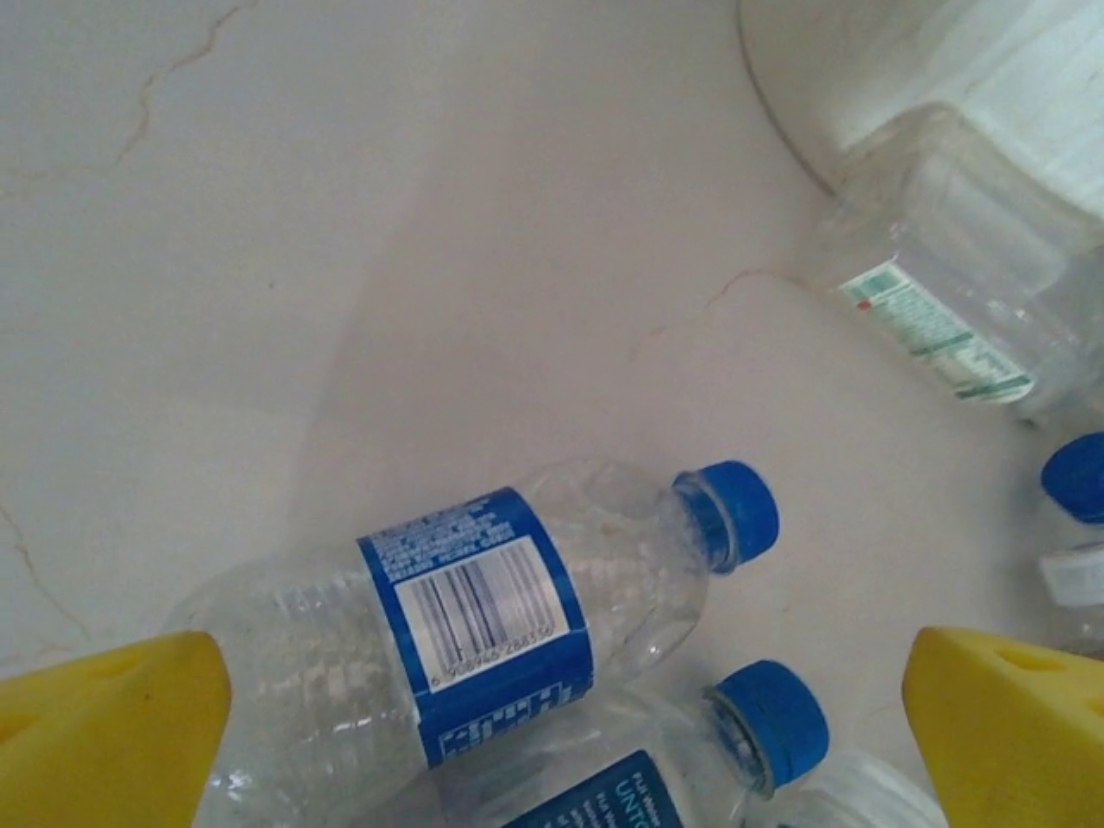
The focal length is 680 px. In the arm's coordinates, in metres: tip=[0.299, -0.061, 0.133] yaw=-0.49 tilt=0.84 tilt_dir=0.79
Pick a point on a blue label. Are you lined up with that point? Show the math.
Blue label: pixel (473, 585)
Spot straight below the gripper: (484, 662)
Error right in the image: about -0.003 m
Error up in the image: about 0.016 m
Image right, in the arm's axes = (cos(yaw), sin(yaw)) = (cos(-0.49), sin(-0.49)) = (0.882, -0.471)
Image up, in the arm's axes = (-sin(yaw), cos(yaw)) = (0.471, 0.882)
Move = error right * image right + error up * image up = -0.003 * (0.882, -0.471) + 0.016 * (0.471, 0.882) = (0.005, 0.016) m
Target = tip + move = (0.299, -0.061) + (0.005, 0.016) = (0.304, -0.045) m
Distance to move = sqrt(0.005^2 + 0.016^2) = 0.017 m
Lined up (within 0.02 m)? 0.017 < 0.02, so yes
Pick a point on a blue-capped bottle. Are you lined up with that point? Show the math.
Blue-capped bottle: pixel (388, 651)
Spot straight below the gripper: (484, 662)
Error right in the image: about -0.021 m
Error up in the image: about 0.003 m
Image right, in the arm's axes = (cos(yaw), sin(yaw)) = (cos(-0.49), sin(-0.49)) = (0.882, -0.471)
Image up, in the arm's axes = (-sin(yaw), cos(yaw)) = (0.471, 0.882)
Move = error right * image right + error up * image up = -0.021 * (0.882, -0.471) + 0.003 * (0.471, 0.882) = (-0.017, 0.013) m
Target = tip + move = (0.299, -0.061) + (-0.017, 0.013) = (0.282, -0.048) m
Distance to move = sqrt((-0.017)^2 + 0.013^2) = 0.021 m
Lined up (within 0.02 m)? 0.021 >= 0.02, so no
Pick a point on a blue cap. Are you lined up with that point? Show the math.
Blue cap: pixel (733, 508)
Spot straight below the gripper: (484, 662)
Error right in the image: about 0.071 m
Error up in the image: about 0.040 m
Image right, in the arm's axes = (cos(yaw), sin(yaw)) = (cos(-0.49), sin(-0.49)) = (0.882, -0.471)
Image up, in the arm's axes = (-sin(yaw), cos(yaw)) = (0.471, 0.882)
Move = error right * image right + error up * image up = 0.071 * (0.882, -0.471) + 0.040 * (0.471, 0.882) = (0.081, 0.002) m
Target = tip + move = (0.299, -0.061) + (0.081, 0.002) = (0.380, -0.059) m
Distance to move = sqrt(0.081^2 + 0.002^2) = 0.081 m
Lined up (within 0.02 m)? 0.081 >= 0.02, so no
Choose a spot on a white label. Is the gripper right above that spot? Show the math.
White label: pixel (906, 311)
Spot straight below the gripper: (484, 662)
Error right in the image: about 0.151 m
Error up in the image: about 0.116 m
Image right, in the arm's axes = (cos(yaw), sin(yaw)) = (cos(-0.49), sin(-0.49)) = (0.882, -0.471)
Image up, in the arm's axes = (-sin(yaw), cos(yaw)) = (0.471, 0.882)
Move = error right * image right + error up * image up = 0.151 * (0.882, -0.471) + 0.116 * (0.471, 0.882) = (0.188, 0.031) m
Target = tip + move = (0.299, -0.061) + (0.188, 0.031) = (0.487, -0.030) m
Distance to move = sqrt(0.188^2 + 0.031^2) = 0.191 m
Lined up (within 0.02 m)? 0.191 >= 0.02, so no
